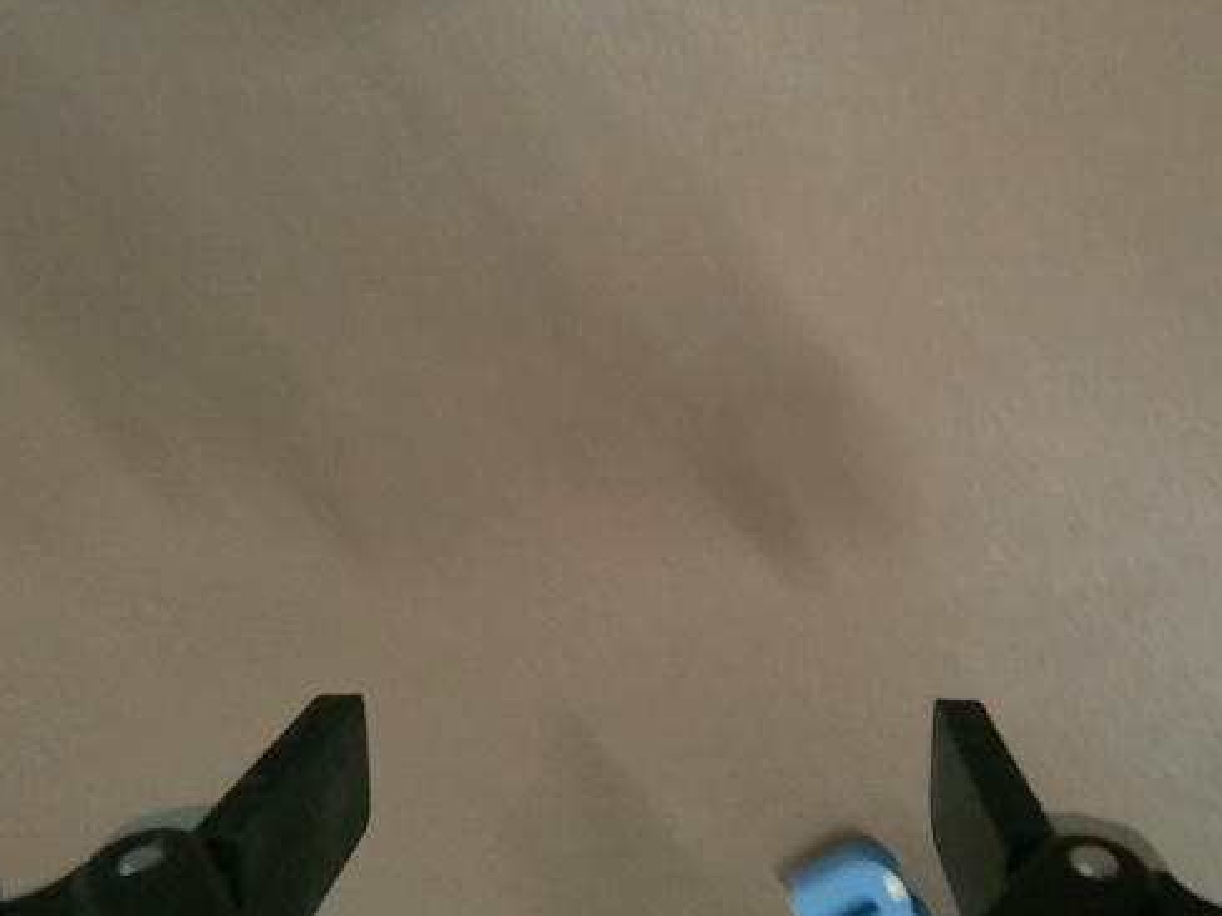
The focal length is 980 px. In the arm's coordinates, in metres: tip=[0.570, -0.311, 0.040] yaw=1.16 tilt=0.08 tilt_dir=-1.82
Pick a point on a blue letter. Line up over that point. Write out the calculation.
Blue letter: at (854, 909)
Where the gripper would land: (681, 653)
Error right in the image ≈ 0.037 m
Error up in the image ≈ -0.058 m
Image right, in the arm's axes = (cos(yaw), sin(yaw)) = (cos(1.16), sin(1.16)) = (0.399, 0.917)
Image up, in the arm's axes = (-sin(yaw), cos(yaw)) = (-0.917, 0.399)
Move = error right · image right + error up · image up = 0.037 · (0.399, 0.917) + (-0.058) · (-0.917, 0.399) = (0.068, 0.011) m
Goal = tip + move = (0.570, -0.311) + (0.068, 0.011) = (0.638, -0.300) m
Length of the move = √(0.068² + 0.011²) = 0.069 m
Lined up to begin with (within 0.02 m)? 0.069 ≥ 0.02, so no
